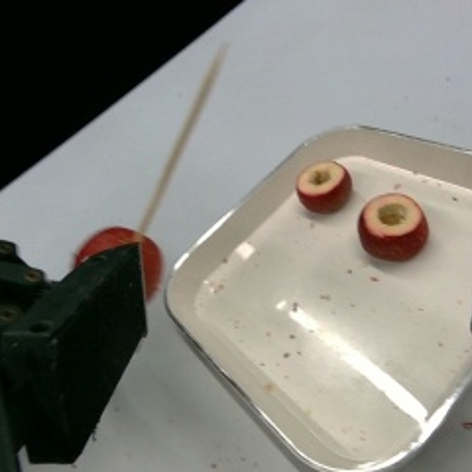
Q: 1 cm of clearance, enough for the cored hawthorn slice at (392, 219)?
A: No.
Q: How far back from the lens is the tray?
A: 18.7 cm.
Q: Judging from the image, how far is the thin wooden skewer at (209, 81) from the cored hawthorn slice at (392, 219)?
A: 29.4 cm.
